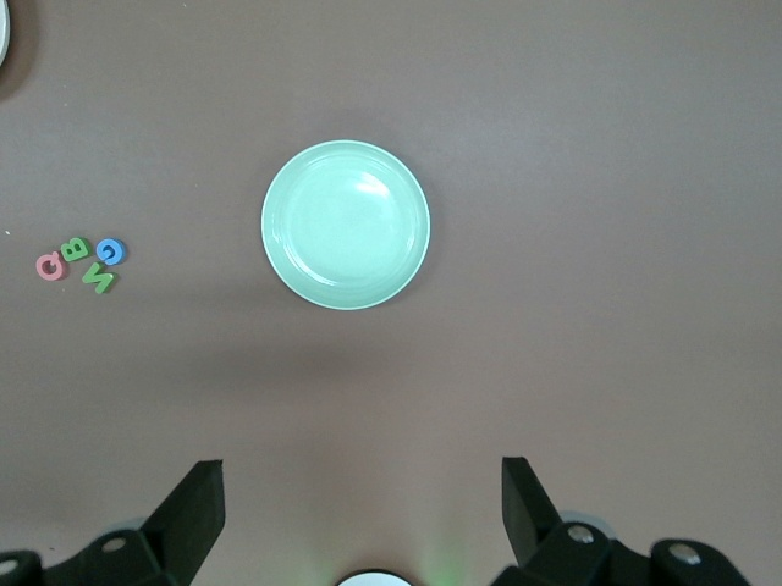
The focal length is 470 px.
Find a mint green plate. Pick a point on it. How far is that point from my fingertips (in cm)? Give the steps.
Where the fingertips would meet: pixel (362, 466), depth ~ 16.4 cm
Mint green plate: pixel (346, 213), depth ~ 57.7 cm
Forward = object depth - fingertip depth = 57.7 - 16.4 = 41.3 cm
Right of the fingertips ~ -4.7 cm
Down from the fingertips ~ -16.0 cm
Total distance = sqrt(forward**2 + right**2 + down**2) = sqrt(41.3**2 + (-4.7)**2 + (-16.0)**2) = 44.5 cm
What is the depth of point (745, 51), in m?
0.534
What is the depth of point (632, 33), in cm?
53.3
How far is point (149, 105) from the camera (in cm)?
55.7
